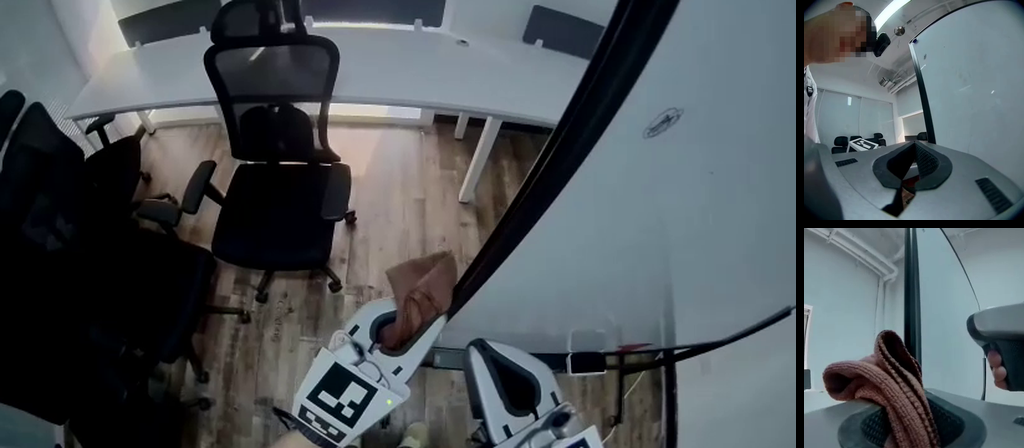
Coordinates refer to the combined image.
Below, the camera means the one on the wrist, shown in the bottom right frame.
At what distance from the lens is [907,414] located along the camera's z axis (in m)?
0.063

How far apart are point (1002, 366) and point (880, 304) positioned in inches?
85.85

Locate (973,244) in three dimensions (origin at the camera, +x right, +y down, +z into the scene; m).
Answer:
(1.115, -1.700, 1.551)

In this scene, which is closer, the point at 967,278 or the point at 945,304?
the point at 945,304

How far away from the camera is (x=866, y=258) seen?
1.523 m

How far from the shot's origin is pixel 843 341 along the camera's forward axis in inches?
59.31

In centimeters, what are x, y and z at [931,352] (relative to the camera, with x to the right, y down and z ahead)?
(2.6, 2.2, 16.5)

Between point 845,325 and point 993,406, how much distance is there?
72.84 inches

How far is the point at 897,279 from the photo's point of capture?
2189mm

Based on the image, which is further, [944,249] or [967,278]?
[967,278]

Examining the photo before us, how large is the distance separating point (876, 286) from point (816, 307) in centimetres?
117.2

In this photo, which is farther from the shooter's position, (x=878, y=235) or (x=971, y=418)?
(x=878, y=235)

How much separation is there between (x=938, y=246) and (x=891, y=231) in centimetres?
242.6

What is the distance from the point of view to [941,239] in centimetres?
30.5

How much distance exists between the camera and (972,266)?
5.121ft

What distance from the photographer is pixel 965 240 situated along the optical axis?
163.3cm

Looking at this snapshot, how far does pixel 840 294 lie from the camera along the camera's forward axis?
4.719 feet
